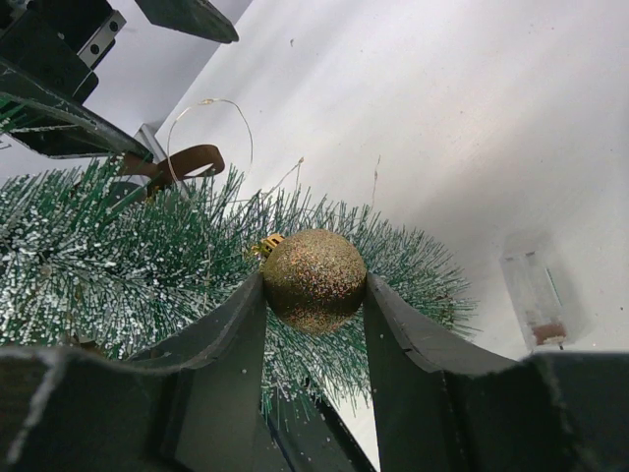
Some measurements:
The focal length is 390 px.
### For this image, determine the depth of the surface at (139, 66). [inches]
25.8

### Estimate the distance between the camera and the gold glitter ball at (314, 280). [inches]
5.0

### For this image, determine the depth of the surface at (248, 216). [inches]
7.5

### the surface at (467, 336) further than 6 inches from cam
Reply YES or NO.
YES

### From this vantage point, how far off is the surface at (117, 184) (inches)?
6.1

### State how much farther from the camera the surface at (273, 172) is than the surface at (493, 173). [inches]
6.0

